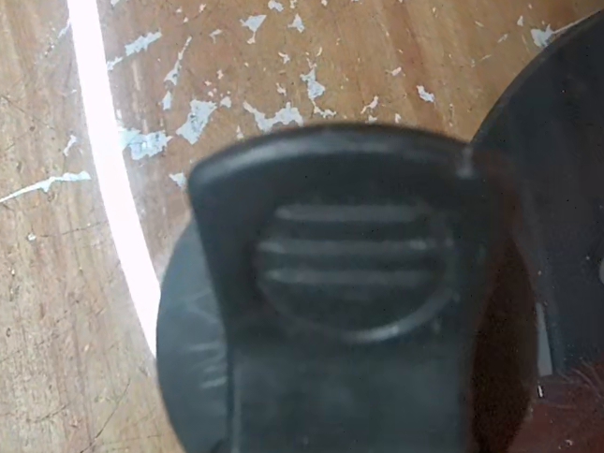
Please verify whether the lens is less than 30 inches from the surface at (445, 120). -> Yes
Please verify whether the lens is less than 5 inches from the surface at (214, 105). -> No
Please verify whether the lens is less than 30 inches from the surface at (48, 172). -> Yes
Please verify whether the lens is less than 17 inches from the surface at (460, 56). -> Yes
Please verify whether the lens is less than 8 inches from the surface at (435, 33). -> No
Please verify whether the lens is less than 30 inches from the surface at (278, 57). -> Yes
